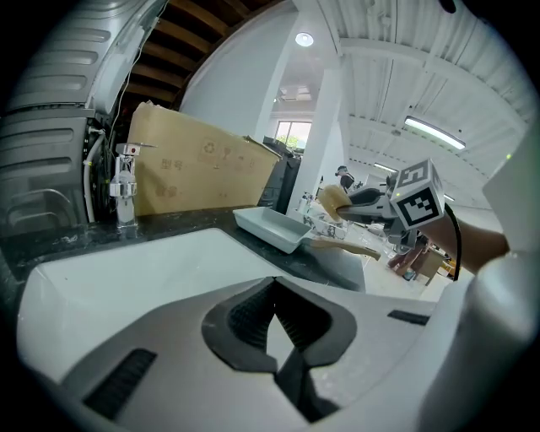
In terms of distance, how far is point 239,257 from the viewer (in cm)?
25.4

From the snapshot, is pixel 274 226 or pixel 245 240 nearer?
pixel 245 240

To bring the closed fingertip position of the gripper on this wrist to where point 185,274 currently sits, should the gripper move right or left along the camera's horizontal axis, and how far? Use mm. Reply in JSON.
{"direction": "left", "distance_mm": 150}

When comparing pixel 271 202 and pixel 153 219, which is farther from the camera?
pixel 271 202

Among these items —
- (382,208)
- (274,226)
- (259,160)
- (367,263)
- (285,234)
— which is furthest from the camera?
(367,263)

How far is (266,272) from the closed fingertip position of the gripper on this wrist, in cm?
13.3

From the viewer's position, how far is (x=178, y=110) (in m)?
1.426

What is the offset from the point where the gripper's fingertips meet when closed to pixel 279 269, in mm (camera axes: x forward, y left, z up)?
(131, -9, -56)

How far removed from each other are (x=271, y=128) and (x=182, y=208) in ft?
15.097

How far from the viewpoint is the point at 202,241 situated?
0.899ft

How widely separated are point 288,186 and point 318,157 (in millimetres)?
537

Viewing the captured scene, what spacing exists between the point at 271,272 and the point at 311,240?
13.3 cm

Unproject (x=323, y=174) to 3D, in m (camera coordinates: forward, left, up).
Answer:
(1.509, -0.667, 0.511)

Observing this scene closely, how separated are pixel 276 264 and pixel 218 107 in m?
1.309

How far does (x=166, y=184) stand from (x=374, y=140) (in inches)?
181.15

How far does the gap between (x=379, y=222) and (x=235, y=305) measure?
247 millimetres

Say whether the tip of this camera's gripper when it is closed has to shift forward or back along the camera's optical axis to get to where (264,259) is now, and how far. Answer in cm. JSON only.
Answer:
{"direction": "forward", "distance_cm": 15.3}

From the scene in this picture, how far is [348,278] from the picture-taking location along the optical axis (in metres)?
0.239

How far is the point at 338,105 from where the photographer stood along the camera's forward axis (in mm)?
1176

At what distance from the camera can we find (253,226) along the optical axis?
1.051ft

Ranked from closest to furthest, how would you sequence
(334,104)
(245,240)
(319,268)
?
(319,268) → (245,240) → (334,104)

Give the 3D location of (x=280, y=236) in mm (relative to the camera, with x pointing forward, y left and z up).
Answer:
(279, -21, -49)

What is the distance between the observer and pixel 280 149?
1.135 metres

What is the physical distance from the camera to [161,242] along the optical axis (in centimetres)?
22.0

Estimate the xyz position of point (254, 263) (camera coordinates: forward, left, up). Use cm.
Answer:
(24.7, 3.3, -10.0)

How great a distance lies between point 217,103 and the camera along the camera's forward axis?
2.935ft

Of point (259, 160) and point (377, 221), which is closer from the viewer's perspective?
point (377, 221)
